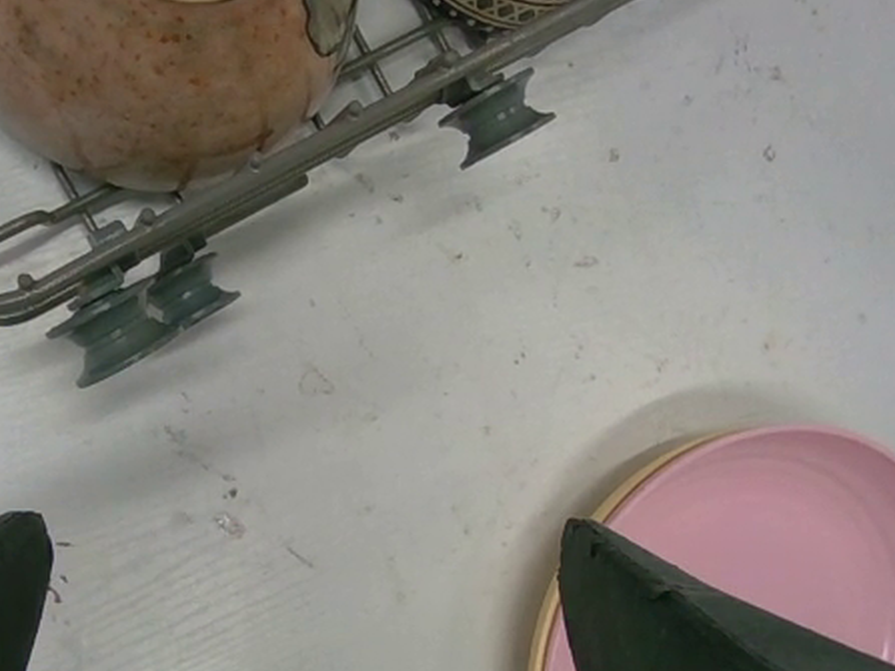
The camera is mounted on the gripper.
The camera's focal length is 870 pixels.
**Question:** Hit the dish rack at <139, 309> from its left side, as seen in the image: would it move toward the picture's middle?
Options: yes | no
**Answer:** yes

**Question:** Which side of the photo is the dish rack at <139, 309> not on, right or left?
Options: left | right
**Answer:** right

